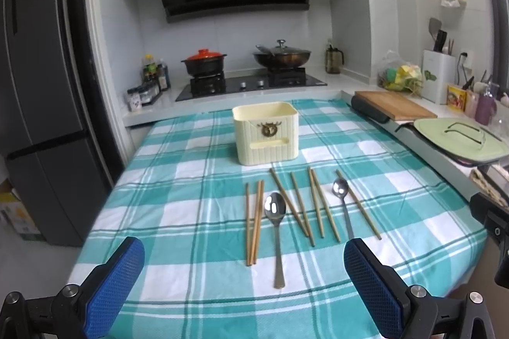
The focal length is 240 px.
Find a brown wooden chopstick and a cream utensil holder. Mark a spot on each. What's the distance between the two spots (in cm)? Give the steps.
Brown wooden chopstick: pixel (338, 171), depth ≈ 54.5 cm
Cream utensil holder: pixel (264, 129), depth ≈ 56.4 cm
Offset across the image ≈ 20.3 cm
Depth offset = 56.4 − 54.5 = 1.9 cm
Straight-line distance = √(offset across the image² + depth offset²) = √(20.3² + 1.9²) = 20.4 cm
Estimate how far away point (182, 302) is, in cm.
30.1
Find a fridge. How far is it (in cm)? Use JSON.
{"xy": [45, 92], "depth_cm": 81.1}
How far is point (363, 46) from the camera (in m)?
1.032
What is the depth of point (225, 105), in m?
1.007
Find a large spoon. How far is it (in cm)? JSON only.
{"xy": [273, 204], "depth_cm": 46.6}
